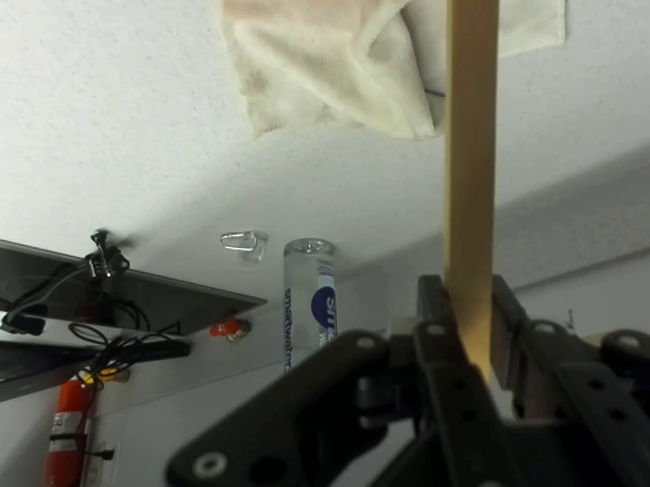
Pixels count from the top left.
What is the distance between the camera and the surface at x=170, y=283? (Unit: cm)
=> 88.7 centimetres
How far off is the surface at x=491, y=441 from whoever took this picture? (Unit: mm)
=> 79 millimetres
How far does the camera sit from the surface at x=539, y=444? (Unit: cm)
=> 8.7 centimetres
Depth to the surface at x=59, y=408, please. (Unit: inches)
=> 60.4 inches
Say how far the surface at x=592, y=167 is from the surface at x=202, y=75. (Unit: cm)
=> 44.7 centimetres
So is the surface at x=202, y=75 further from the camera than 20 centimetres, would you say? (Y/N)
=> Y
